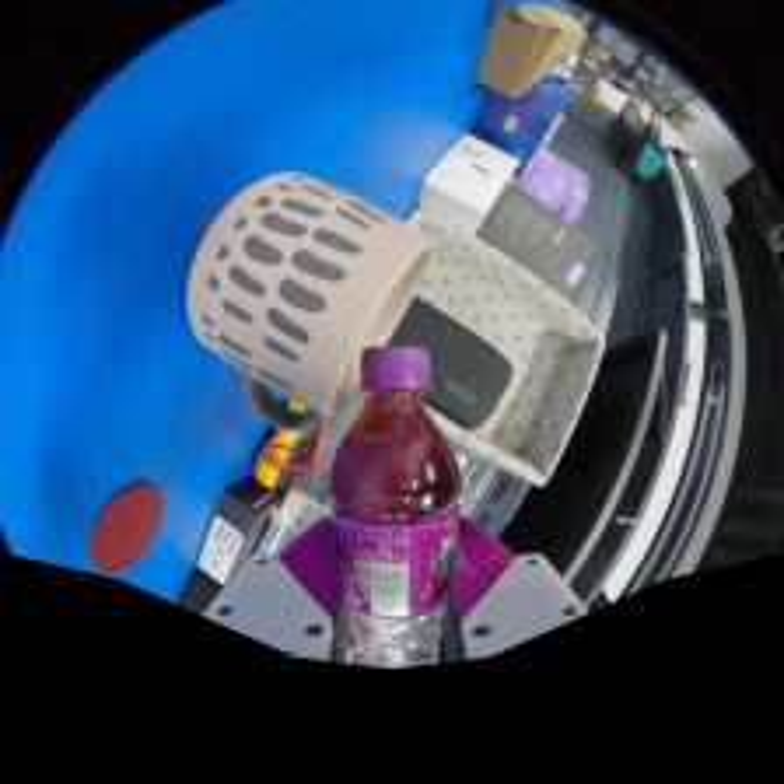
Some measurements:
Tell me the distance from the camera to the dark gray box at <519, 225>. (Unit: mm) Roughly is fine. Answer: 411 mm.
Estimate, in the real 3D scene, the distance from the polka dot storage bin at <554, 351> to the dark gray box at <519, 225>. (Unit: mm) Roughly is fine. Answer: 214 mm.
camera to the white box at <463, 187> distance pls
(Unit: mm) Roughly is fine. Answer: 324 mm.
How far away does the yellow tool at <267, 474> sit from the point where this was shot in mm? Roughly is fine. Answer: 338 mm.
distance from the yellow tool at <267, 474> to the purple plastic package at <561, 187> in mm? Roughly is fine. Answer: 677 mm.
